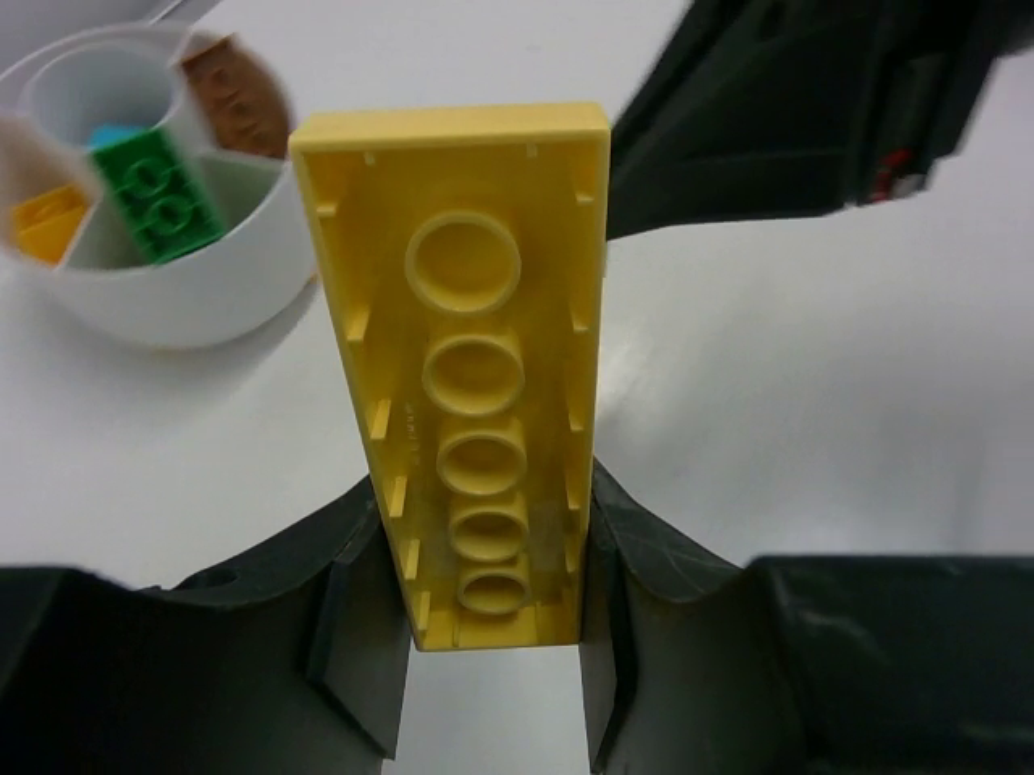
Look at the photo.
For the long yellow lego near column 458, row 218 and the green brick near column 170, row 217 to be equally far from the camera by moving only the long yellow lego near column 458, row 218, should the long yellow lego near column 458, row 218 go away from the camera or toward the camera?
Away from the camera

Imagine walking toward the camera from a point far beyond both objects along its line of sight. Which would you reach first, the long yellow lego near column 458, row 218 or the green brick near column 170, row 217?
The green brick

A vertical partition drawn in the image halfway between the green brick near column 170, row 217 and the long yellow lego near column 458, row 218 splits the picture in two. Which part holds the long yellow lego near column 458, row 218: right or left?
Right

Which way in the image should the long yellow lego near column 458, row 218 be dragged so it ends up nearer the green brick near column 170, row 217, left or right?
Left

